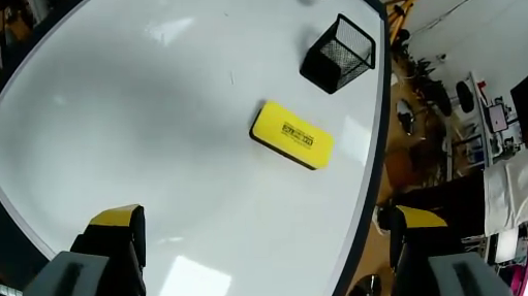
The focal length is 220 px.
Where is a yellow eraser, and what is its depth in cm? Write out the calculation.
Pixel: (277, 129)
Opposite edges: (284, 155), (303, 120)
Size in pixels = √((303 − 284)² + (155 − 120)²) = 40 px
Physical size ≈ 5.2 cm
Depth = focal length × physical size ÷ size in pixels = 220 × 5.2 ÷ 40 = 28.6 cm
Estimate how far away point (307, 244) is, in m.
0.251
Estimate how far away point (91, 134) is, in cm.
19.5
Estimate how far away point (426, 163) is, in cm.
140.5
